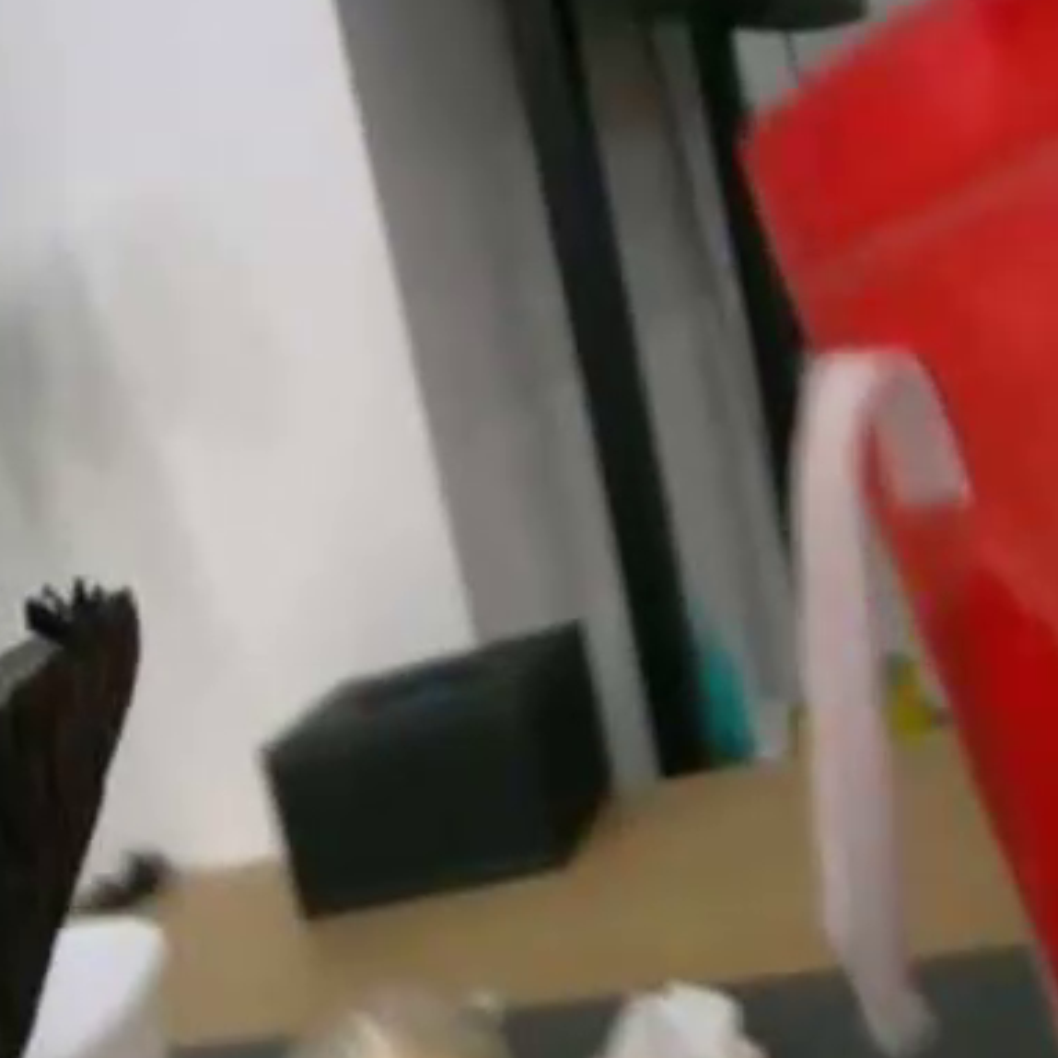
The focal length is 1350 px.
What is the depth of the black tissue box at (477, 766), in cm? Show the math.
Real size ≈ 22.2 cm
Edge pixels: (279, 816), (604, 735)
Size in the image = √((604 − 279)² + (816 − 735)²) = 335 px
Distance from the camera = focal length × real size ÷ size in the image = 1350 × 22.2 ÷ 335 = 89.5 cm
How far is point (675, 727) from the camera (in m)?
1.069
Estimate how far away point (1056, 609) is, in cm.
20.7
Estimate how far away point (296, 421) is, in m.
1.000
